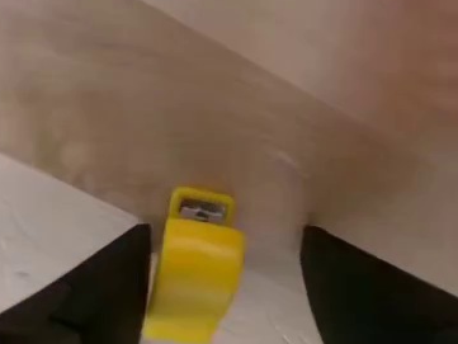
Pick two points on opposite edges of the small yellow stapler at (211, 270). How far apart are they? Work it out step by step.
Real span ≈ 1.8 cm
Edges: (159, 260), (240, 277)
Apparent span = √((240 − 159)² + (277 − 260)²) = 83 px
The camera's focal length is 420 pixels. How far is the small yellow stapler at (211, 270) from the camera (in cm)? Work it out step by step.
Depth = focal length × real span ÷ apparent span = 420 × 1.8 ÷ 83 = 9.1 cm
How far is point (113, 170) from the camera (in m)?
0.098
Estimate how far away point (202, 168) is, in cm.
9.7
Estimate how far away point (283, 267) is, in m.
0.107
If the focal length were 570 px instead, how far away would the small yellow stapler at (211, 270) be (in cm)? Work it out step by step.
Depth = focal length × real span ÷ apparent span = 570 × 1.8 ÷ 83 = 12.4 cm
